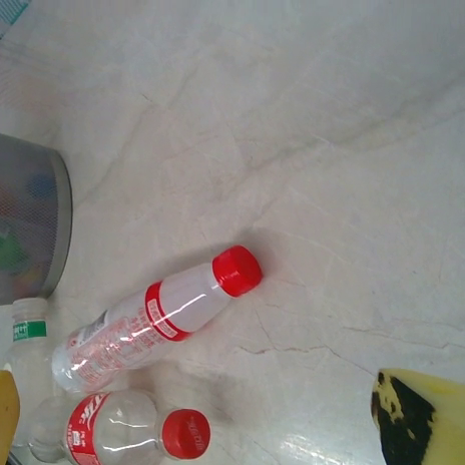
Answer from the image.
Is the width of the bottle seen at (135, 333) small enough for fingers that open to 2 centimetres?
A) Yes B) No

B)

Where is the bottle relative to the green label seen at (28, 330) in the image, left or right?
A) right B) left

A)

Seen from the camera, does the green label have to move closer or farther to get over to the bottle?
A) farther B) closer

B)

